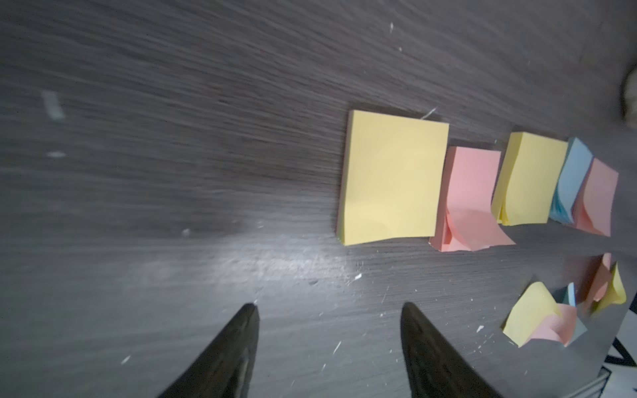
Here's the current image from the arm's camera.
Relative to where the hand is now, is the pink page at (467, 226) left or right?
Right
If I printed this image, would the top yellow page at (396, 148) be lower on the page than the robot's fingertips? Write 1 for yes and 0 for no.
0
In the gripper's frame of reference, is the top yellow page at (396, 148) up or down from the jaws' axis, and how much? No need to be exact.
5 cm up
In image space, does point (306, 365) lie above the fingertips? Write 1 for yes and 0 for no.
0
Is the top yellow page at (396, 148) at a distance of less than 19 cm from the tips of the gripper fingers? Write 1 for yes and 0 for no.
1
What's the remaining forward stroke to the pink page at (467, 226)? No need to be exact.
8 cm
